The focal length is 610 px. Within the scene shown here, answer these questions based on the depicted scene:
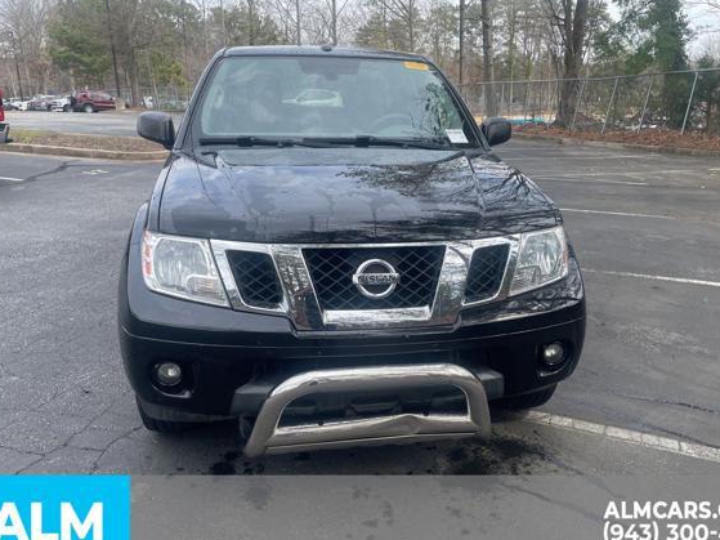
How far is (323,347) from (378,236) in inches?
17.7

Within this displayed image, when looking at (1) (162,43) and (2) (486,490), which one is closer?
(2) (486,490)

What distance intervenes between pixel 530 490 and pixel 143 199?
7.53 meters

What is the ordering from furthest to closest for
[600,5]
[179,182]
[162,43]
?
[162,43]
[600,5]
[179,182]

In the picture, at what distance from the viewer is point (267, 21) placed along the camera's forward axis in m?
53.3

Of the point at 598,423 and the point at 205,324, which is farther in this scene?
the point at 598,423

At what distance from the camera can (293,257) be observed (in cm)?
222

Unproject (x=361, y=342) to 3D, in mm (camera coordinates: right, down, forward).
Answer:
(5, 258, 2208)

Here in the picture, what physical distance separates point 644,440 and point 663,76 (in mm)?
19082

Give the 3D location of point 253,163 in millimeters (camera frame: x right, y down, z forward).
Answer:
(-503, -504, 2906)

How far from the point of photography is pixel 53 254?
19.4 feet

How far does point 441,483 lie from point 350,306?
3.03 feet

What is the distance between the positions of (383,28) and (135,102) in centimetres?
2171

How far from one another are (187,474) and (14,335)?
2.09 meters

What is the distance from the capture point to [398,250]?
2281mm

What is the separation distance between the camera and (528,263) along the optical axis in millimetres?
2455

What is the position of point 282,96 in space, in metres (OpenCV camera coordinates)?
(-0.46, -1.03, 3.63)

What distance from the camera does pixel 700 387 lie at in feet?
11.4

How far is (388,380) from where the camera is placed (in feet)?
7.06

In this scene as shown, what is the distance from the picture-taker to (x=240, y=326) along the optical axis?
2193mm

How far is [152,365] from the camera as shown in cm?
229

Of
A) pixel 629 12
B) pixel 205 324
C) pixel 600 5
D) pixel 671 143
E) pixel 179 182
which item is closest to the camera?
pixel 205 324

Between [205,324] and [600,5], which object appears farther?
[600,5]
